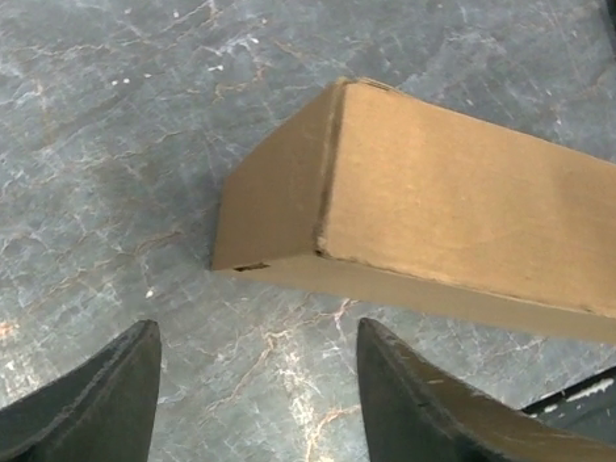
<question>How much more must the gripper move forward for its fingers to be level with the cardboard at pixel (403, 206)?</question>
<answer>49 millimetres</answer>
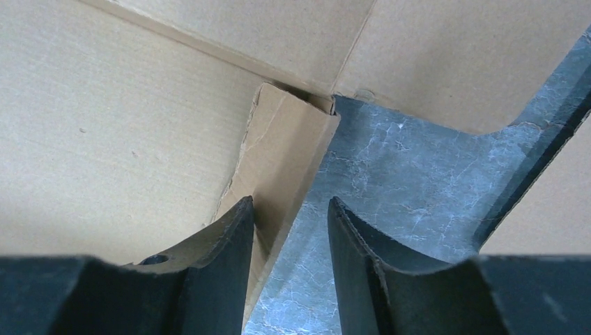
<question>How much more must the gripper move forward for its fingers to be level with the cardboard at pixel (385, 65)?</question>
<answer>16 millimetres</answer>
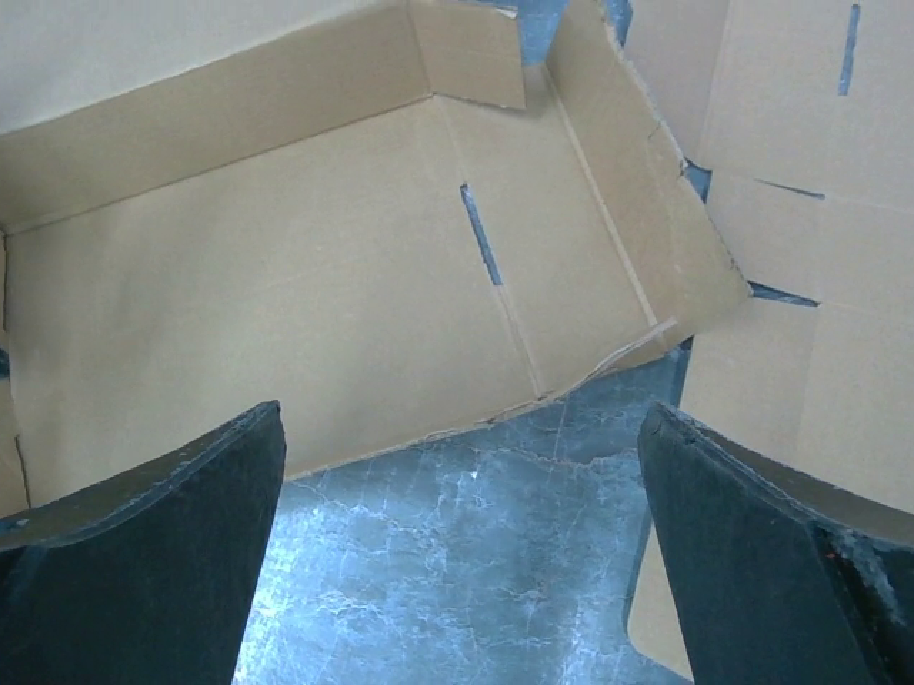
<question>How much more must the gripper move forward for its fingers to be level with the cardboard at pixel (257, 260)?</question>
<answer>157 millimetres</answer>
